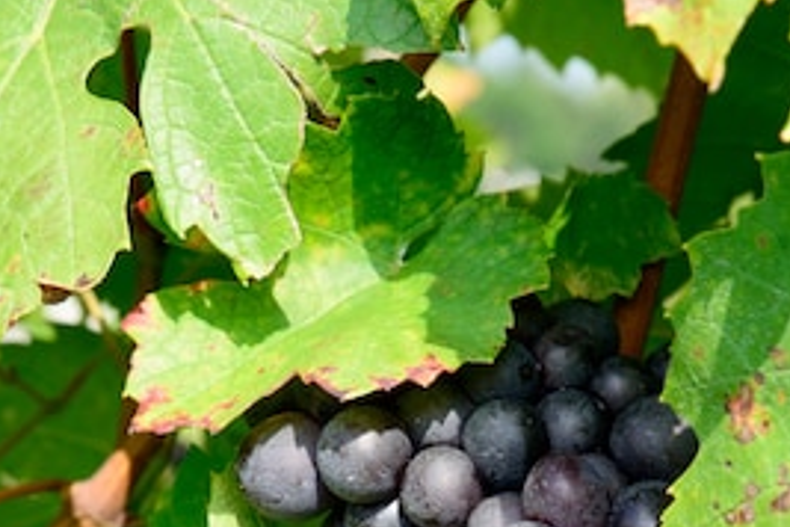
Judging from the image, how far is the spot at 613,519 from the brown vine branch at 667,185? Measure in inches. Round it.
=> Straight line: 3 in.
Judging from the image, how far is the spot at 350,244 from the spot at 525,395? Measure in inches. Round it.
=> Straight line: 2 in.
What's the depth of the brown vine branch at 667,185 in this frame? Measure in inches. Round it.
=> Close to 25 in.
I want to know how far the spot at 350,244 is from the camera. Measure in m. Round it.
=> 0.60 m.
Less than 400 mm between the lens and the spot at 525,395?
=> No.
